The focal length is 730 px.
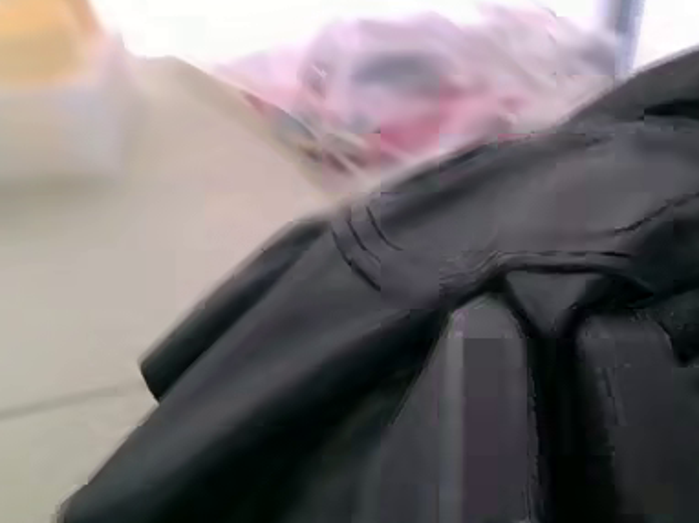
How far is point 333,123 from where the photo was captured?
16.86 inches

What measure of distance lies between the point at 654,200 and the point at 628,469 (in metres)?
0.06

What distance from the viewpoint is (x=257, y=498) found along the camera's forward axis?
0.369 feet

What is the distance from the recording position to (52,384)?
0.972ft

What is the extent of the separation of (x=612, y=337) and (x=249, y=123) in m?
0.44

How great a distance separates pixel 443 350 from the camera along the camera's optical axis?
7.8 cm

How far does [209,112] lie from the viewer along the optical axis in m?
0.52

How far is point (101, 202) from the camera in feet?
1.38

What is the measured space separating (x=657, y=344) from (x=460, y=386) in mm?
23

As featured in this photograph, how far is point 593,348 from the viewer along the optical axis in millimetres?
74

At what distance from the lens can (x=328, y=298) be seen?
0.418ft

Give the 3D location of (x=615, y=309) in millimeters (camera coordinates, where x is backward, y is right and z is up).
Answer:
(-88, 33, -6)

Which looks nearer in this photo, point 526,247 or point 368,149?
point 526,247

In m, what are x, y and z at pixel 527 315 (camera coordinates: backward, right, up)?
(-0.086, 0.022, -0.007)

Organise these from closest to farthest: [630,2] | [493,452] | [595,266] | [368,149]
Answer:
[493,452] < [595,266] < [368,149] < [630,2]

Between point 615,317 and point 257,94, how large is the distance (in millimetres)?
386

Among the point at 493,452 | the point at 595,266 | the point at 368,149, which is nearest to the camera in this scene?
the point at 493,452

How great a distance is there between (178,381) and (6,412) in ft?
0.59

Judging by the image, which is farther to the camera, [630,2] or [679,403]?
[630,2]

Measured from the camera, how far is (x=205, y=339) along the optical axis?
146 millimetres

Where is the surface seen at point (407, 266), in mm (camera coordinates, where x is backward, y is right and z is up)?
(-123, 10, -1)

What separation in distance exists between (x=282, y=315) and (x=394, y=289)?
0.02 m
